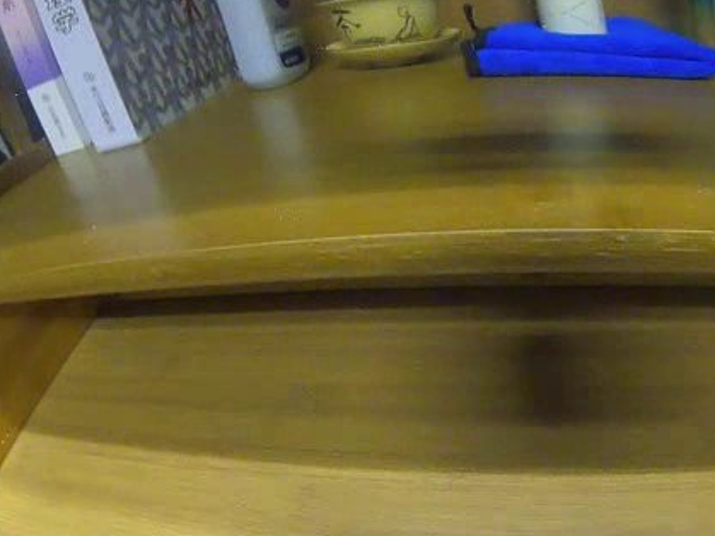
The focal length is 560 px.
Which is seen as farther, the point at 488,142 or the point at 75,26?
the point at 75,26

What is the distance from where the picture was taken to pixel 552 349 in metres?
0.245

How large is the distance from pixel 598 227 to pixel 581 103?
0.402 feet

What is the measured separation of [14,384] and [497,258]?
27.5 centimetres

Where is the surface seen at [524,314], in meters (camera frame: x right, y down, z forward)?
(0.083, 0.025, 0.270)

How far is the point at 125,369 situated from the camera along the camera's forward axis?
11.51 inches

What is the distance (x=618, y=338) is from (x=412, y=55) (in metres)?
0.219

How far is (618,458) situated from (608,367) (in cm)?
5.4

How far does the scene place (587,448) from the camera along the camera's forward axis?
194mm

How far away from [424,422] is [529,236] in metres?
0.122

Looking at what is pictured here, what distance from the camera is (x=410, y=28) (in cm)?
30.8

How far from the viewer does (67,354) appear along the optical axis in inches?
12.40

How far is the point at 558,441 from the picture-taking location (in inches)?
7.85

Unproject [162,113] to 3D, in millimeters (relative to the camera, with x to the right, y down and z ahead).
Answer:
(-116, -113, 317)

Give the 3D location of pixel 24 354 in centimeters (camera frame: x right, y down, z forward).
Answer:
(-19.4, 4.8, 28.2)

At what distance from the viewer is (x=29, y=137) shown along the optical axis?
32.4 cm

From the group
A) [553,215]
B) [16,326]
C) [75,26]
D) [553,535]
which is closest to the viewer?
[553,215]

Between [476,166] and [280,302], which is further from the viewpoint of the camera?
[280,302]

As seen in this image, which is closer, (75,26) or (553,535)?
(553,535)

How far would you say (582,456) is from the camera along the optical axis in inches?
7.49

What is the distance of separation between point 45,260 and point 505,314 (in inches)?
8.29

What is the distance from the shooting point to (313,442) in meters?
0.221

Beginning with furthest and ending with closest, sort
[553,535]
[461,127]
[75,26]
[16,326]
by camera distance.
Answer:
[16,326]
[75,26]
[461,127]
[553,535]
